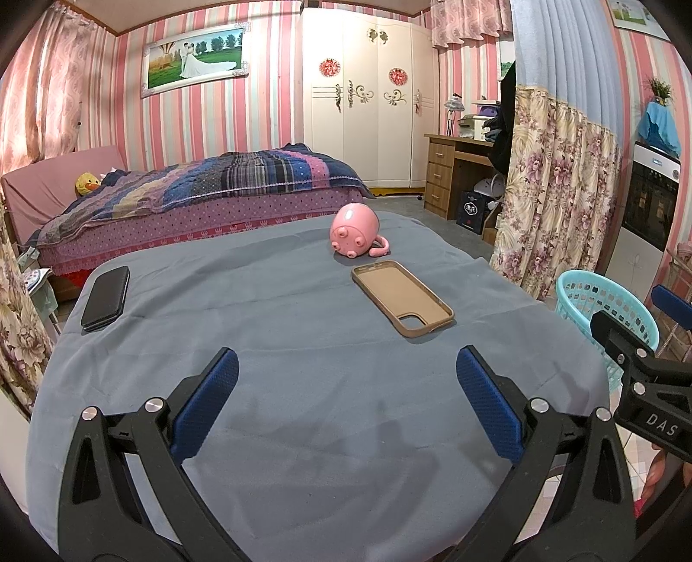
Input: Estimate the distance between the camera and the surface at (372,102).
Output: The camera is 235.5 cm from the surface at (372,102).
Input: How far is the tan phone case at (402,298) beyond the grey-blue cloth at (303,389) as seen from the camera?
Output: It's 11.6 cm deeper.
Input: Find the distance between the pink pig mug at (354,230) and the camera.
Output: It's about 41.4 cm away.
